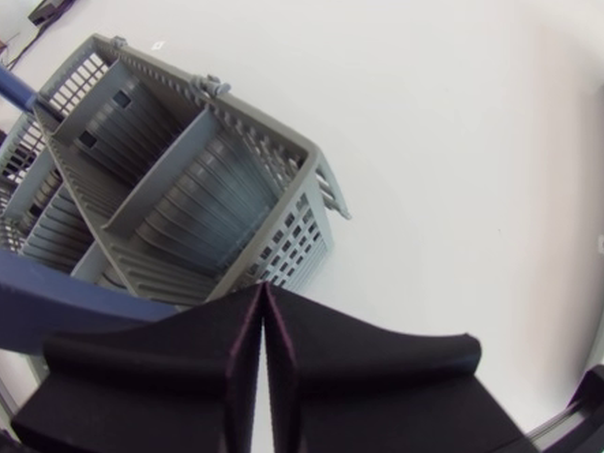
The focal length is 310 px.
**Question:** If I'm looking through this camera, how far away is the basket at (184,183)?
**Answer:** ~14.6 cm

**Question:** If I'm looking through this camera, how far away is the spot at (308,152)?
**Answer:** ~10.8 cm

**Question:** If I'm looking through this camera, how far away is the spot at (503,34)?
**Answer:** ~23.1 cm

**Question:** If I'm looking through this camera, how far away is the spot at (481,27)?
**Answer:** ~23.8 cm

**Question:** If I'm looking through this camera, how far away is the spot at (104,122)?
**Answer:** ~19.0 cm

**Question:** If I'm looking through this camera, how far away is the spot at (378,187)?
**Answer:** ~21.1 cm

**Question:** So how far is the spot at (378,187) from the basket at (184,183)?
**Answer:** ~12.9 cm

